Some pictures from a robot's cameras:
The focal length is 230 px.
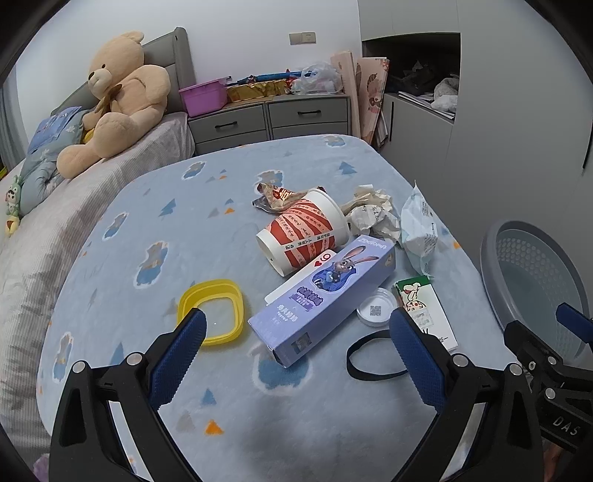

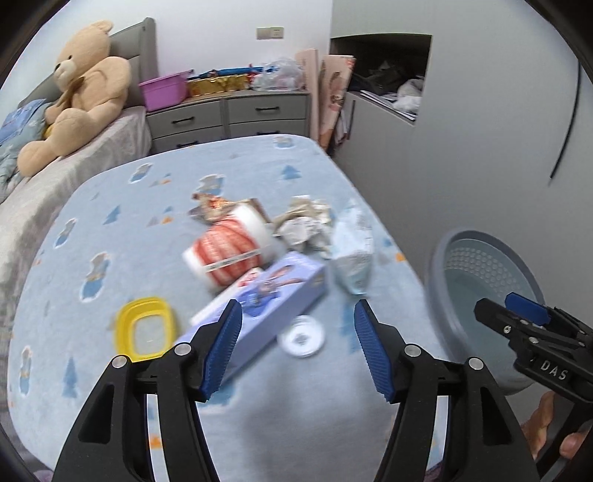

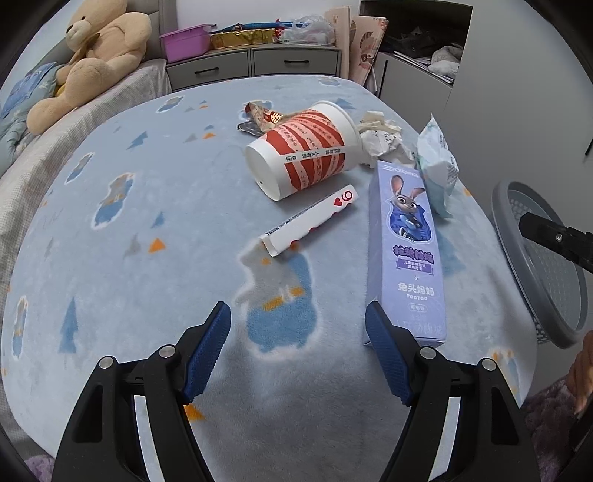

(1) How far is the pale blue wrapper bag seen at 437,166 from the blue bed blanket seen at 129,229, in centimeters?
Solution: about 27.5cm
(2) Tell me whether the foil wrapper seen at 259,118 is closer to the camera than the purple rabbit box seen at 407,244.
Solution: no
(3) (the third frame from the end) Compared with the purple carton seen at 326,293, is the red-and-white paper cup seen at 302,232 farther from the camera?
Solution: yes
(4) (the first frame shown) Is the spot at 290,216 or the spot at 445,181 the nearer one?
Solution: the spot at 290,216
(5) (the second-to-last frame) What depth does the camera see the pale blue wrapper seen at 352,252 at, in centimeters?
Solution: about 20.6cm
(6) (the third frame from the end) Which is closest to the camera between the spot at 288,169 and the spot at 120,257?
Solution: the spot at 120,257
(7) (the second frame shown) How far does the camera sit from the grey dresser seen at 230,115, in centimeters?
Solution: about 104.1cm
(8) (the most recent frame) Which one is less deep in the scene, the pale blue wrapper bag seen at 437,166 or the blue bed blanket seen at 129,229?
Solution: the pale blue wrapper bag
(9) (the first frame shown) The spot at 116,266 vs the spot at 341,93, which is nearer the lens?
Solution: the spot at 116,266
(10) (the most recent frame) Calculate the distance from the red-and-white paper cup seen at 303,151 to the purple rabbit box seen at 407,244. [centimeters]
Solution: about 9.7cm
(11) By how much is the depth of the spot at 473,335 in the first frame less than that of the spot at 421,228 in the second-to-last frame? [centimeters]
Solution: 54.9cm
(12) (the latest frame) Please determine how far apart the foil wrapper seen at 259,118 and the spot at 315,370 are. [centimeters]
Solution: about 25.9cm
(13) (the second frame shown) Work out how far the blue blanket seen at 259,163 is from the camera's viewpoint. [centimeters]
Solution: about 42.6cm
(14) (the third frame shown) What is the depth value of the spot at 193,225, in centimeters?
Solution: about 17.6cm
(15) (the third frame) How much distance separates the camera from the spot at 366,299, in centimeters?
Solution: about 14.8cm
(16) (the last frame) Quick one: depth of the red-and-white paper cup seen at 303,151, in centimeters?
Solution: about 15.5cm
